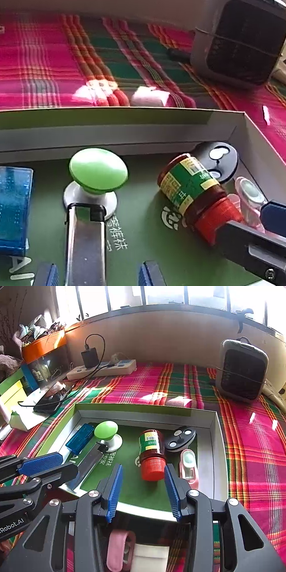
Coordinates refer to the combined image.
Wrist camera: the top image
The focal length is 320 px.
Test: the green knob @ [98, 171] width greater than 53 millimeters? Nope
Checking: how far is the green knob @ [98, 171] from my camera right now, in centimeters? Looks like 17.7 centimeters.
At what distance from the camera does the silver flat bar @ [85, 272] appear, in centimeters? Approximately 15.8 centimeters.
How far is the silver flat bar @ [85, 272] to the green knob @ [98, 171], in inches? roughly 2.2 inches
